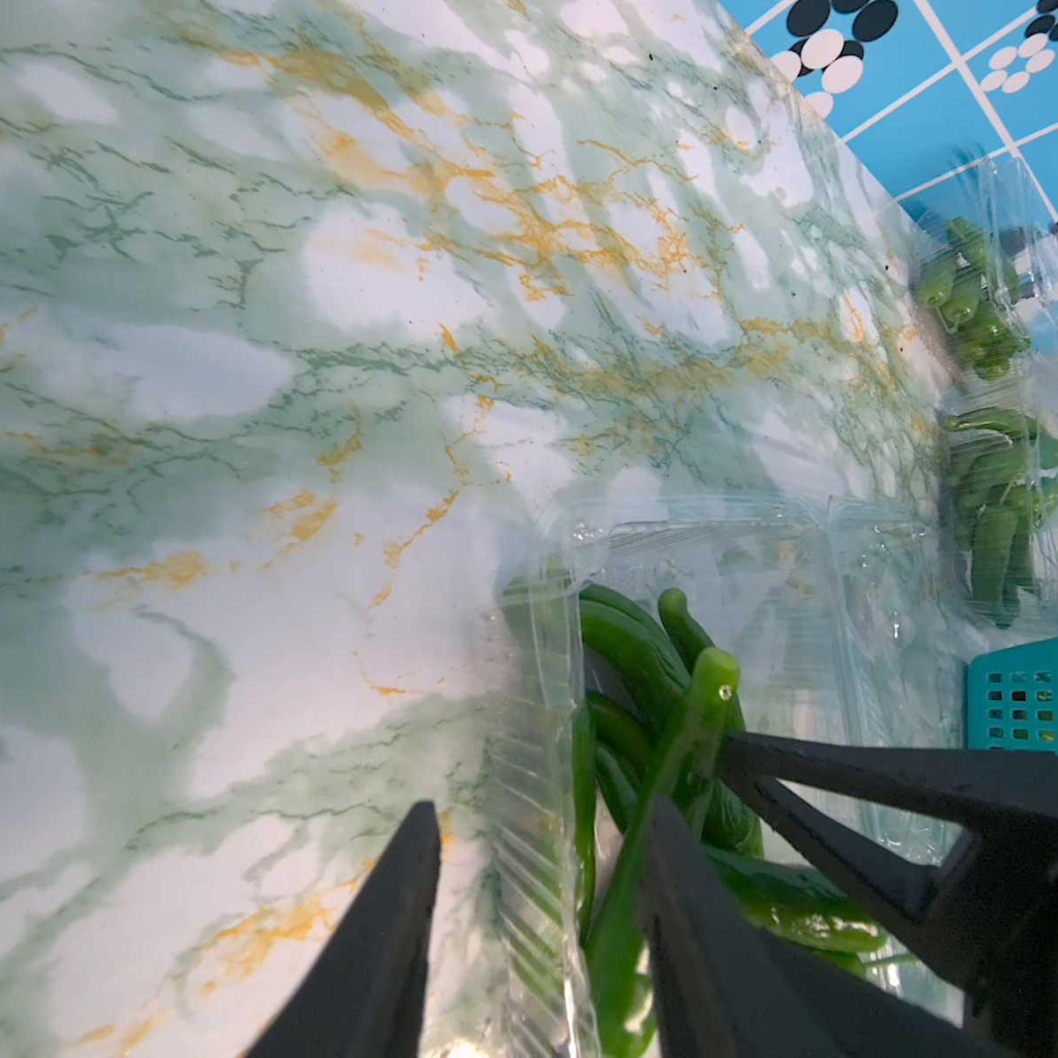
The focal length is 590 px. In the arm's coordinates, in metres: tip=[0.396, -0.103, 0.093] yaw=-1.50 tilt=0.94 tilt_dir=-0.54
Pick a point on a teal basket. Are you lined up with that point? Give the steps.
Teal basket: pixel (1052, 696)
Where the gripper would land if lowered vertically: (343, 765)
Gap right in the picture ≈ 0.407 m
Gap up in the picture ≈ 0.004 m
Picture right, in the arm's axes = (cos(yaw), sin(yaw)) = (cos(-1.50), sin(-1.50)) = (0.071, -0.997)
Picture up, in the arm's axes = (-sin(yaw), cos(yaw)) = (0.997, 0.071)
Move = gap right × picture right + gap up × picture up = 0.407 × (0.071, -0.997) + 0.004 × (0.997, 0.071) = (0.033, -0.405) m
New position = tip + move = (0.396, -0.103) + (0.033, -0.405) = (0.429, -0.508) m
Distance to move = √(0.033² + (-0.405)²) = 0.406 m
Lined up (within 0.02 m)? 0.406 ≥ 0.02, so no
